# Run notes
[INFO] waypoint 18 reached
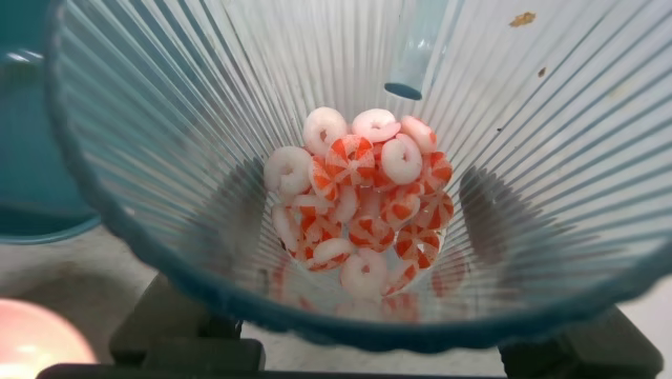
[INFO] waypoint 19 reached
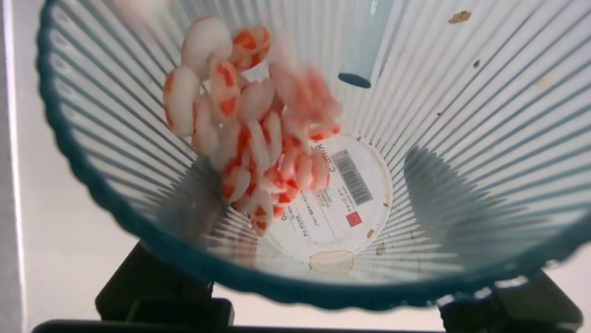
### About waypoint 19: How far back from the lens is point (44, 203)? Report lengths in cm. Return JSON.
{"estimate_cm": 31.8}

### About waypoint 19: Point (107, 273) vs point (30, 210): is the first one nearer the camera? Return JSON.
{"estimate": false}

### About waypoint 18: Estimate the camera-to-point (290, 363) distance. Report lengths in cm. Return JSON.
{"estimate_cm": 32.6}

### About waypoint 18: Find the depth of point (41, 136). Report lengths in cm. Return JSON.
{"estimate_cm": 30.6}

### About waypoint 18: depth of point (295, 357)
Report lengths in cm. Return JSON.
{"estimate_cm": 32.9}

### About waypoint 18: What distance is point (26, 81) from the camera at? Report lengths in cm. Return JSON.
{"estimate_cm": 31.4}

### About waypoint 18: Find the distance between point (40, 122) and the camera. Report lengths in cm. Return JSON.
{"estimate_cm": 30.9}

